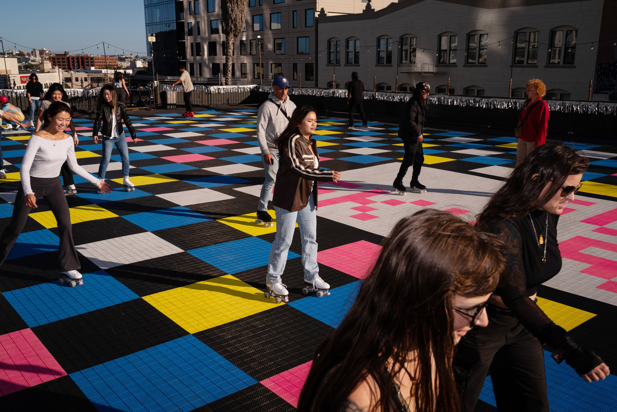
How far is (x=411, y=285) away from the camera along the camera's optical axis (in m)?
1.36

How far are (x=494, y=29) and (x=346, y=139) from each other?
21.8 m

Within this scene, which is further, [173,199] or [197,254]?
[173,199]

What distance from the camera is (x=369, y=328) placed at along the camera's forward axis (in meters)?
1.40

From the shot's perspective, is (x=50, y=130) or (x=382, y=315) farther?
(x=50, y=130)

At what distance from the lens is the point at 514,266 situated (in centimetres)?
247

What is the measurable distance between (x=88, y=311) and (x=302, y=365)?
7.87 ft

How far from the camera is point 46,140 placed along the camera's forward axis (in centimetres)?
551

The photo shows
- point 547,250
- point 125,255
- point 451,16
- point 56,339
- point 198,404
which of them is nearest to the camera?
point 547,250

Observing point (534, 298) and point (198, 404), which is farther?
point (198, 404)

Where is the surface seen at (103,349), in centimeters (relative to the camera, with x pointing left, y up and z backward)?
(182, -127, -438)

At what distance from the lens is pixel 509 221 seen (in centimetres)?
259

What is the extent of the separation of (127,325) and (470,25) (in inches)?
1388

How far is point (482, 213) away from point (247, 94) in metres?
29.6

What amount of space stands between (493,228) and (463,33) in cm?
3623

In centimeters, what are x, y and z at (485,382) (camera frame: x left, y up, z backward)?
(-146, -146, -408)

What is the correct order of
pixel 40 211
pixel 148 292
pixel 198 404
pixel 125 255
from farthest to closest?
pixel 40 211 > pixel 125 255 > pixel 148 292 > pixel 198 404

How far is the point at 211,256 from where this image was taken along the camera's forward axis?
665 cm

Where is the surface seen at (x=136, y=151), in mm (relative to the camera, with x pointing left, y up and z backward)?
(5229, 1654, -14930)

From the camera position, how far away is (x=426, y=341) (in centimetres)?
143

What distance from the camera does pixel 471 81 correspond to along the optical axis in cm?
3556

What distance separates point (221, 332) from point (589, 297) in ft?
13.1

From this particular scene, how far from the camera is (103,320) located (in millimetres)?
4887
